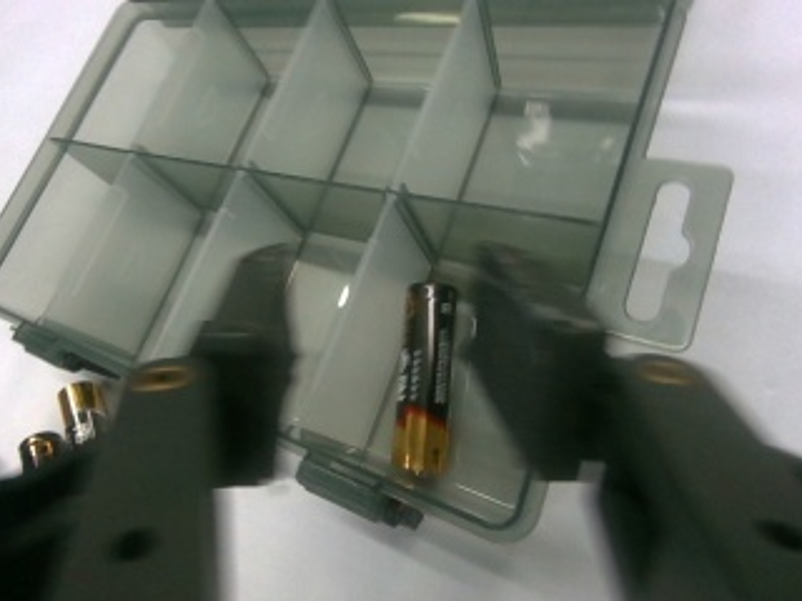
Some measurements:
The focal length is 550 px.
For my lab report, what is the width of the battery at (422,394)? 0.5 inches
Give me the longest visible dimension of the battery at (422,394). 2.0 inches
